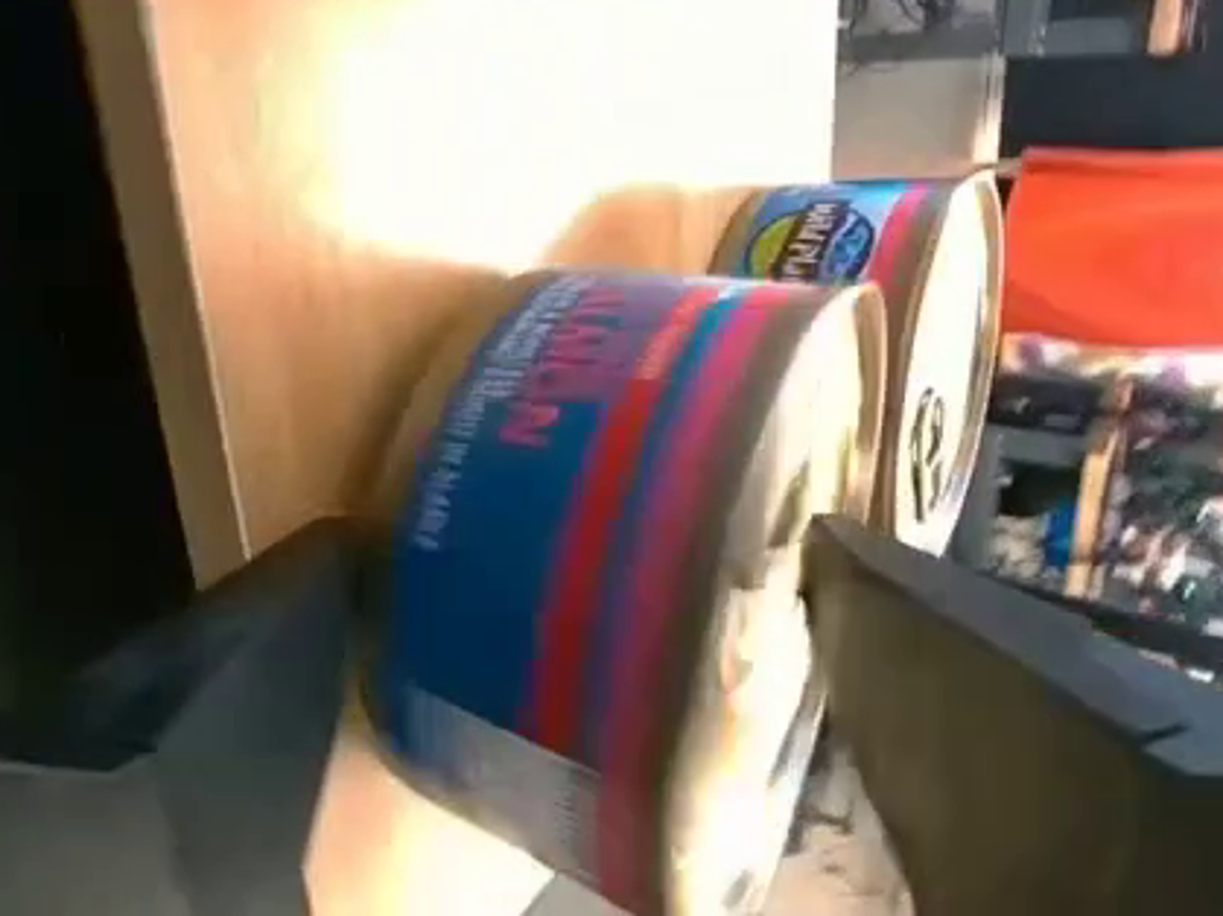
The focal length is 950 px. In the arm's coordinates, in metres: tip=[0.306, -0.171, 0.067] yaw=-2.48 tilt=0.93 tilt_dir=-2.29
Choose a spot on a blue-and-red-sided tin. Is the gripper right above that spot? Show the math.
Blue-and-red-sided tin: at (617, 608)
Spot straight below the gripper: (591, 553)
Error right in the image: about -0.008 m, after correcting for the viewing angle (in raw pixels, the point is right of the landing spot)
Error up in the image: about -0.001 m
Image right, in the arm's axes = (cos(yaw), sin(yaw)) = (cos(-2.48), sin(-2.48)) = (-0.789, -0.614)
Image up, in the arm's axes = (-sin(yaw), cos(yaw)) = (0.614, -0.789)
Move = error right * image right + error up * image up = -0.008 * (-0.789, -0.614) + (-0.001) * (0.614, -0.789) = (0.006, 0.006) m
Goal = tip + move = (0.306, -0.171) + (0.006, 0.006) = (0.312, -0.165) m
Length of the move = sqrt(0.006^2 + 0.006^2) = 0.008 m
Lined up (within 0.02 m)? 0.008 < 0.02, so yes
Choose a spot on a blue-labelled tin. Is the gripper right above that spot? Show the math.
Blue-labelled tin: at (923, 345)
Spot straight below the gripper: (591, 553)
Error right in the image: about 0.106 m
Error up in the image: about 0.012 m
Image right, in the arm's axes = (cos(yaw), sin(yaw)) = (cos(-2.48), sin(-2.48)) = (-0.789, -0.614)
Image up, in the arm's axes = (-sin(yaw), cos(yaw)) = (0.614, -0.789)
Move = error right * image right + error up * image up = 0.106 * (-0.789, -0.614) + 0.012 * (0.614, -0.789) = (-0.076, -0.075) m
Goal = tip + move = (0.306, -0.171) + (-0.076, -0.075) = (0.230, -0.246) m
Length of the move = sqrt((-0.076)^2 + (-0.075)^2) = 0.107 m
Lined up (within 0.02 m)? 0.107 >= 0.02, so no
